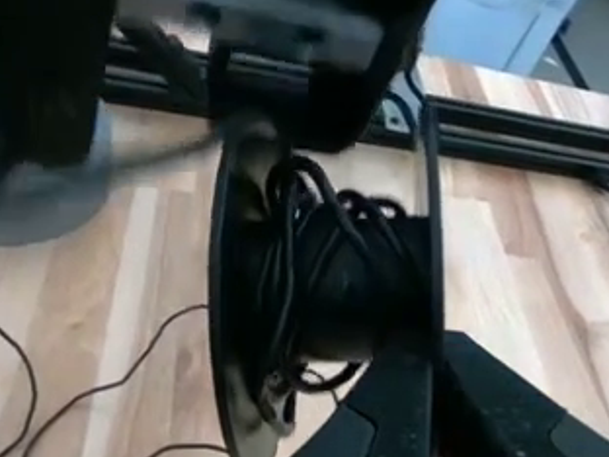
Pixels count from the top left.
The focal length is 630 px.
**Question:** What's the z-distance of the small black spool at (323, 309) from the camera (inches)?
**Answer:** The camera is 4.5 inches from the small black spool at (323, 309).

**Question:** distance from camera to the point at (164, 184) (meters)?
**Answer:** Its depth is about 0.508 meters.

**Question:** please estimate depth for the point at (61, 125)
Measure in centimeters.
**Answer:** About 10.9 centimeters from the camera.

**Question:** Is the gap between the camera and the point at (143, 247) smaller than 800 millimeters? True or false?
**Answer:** true

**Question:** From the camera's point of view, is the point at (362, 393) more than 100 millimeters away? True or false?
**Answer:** false

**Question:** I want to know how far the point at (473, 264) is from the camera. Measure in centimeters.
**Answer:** Looks like 52.0 centimeters.

